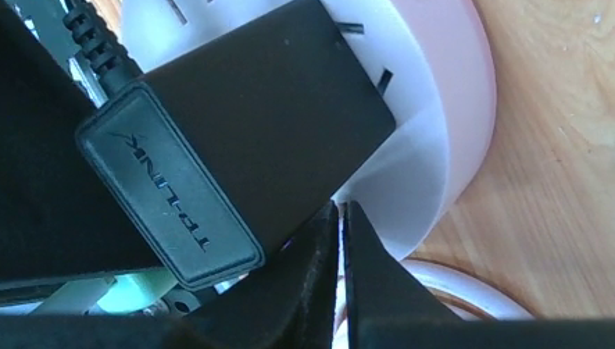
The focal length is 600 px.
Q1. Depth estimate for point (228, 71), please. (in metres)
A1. 0.103 metres from the camera.

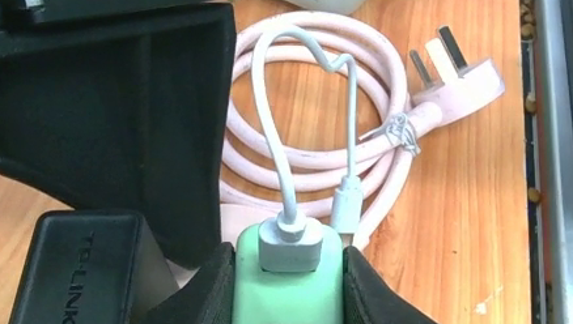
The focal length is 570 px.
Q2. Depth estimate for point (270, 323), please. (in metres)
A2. 0.118 metres from the camera.

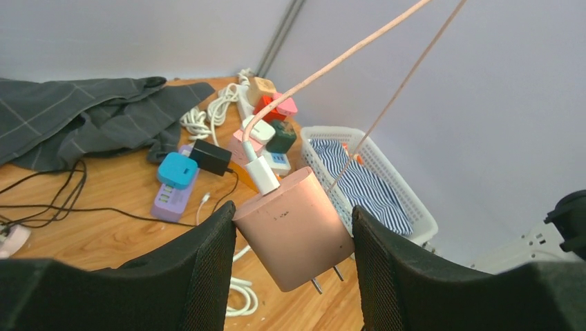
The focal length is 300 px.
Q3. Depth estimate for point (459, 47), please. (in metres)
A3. 0.677 metres from the camera.

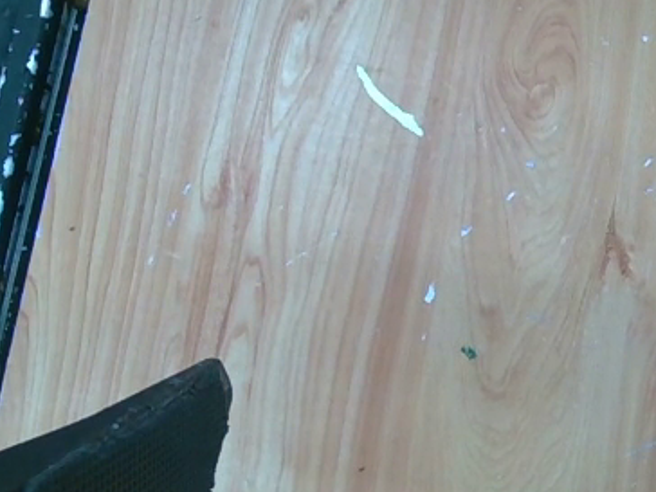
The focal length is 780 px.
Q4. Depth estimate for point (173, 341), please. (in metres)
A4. 0.283 metres from the camera.

